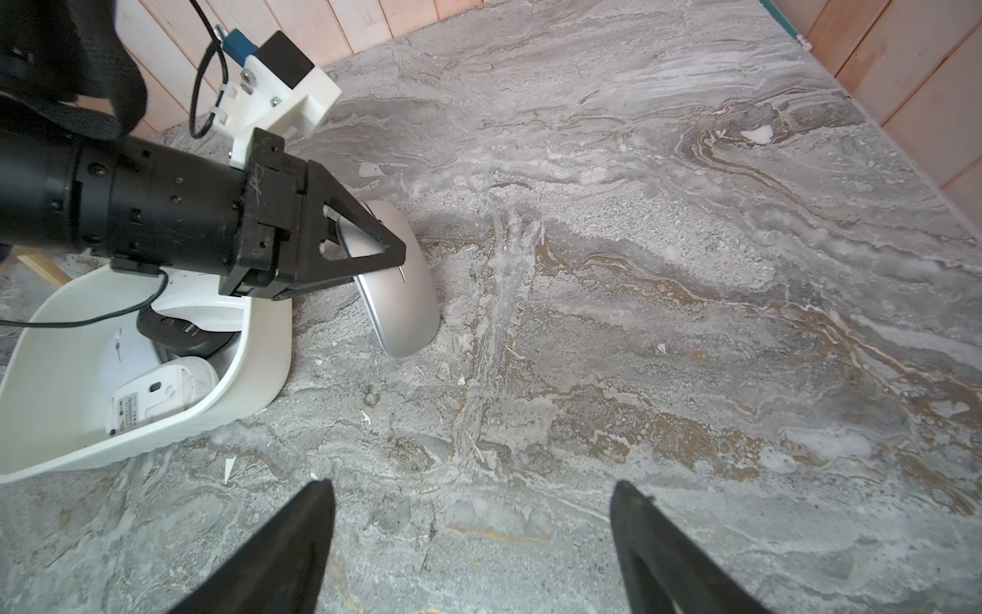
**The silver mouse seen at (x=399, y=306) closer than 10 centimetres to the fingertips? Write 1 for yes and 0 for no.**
0

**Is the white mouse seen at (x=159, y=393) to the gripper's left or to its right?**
left

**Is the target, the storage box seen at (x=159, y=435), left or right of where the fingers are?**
left

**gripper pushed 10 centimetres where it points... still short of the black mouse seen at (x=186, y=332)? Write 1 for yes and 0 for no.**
1

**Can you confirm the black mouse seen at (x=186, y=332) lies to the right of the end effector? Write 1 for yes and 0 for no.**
0

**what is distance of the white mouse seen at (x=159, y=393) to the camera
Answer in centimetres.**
28.7 centimetres

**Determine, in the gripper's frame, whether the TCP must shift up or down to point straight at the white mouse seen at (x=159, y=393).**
down

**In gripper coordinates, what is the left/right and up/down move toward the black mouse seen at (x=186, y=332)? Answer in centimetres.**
26.5 centimetres to the left, then 7.7 centimetres down

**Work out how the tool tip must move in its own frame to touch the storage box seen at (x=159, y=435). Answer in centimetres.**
24.4 centimetres to the left, then 11.8 centimetres down, then 13.1 centimetres forward

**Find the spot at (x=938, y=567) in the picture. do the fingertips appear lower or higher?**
higher

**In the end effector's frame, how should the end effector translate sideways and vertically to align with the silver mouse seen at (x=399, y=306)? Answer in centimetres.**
5.5 centimetres to the left, then 2.7 centimetres down

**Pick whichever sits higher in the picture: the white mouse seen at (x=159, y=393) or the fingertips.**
the white mouse seen at (x=159, y=393)

